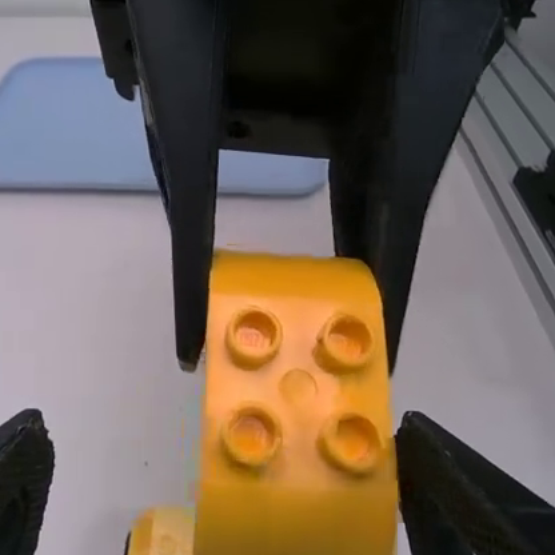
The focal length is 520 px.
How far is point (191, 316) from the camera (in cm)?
9.5
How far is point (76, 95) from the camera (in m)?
0.622
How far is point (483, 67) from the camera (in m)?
0.100
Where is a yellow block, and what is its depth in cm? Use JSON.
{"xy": [299, 488], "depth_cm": 7.9}
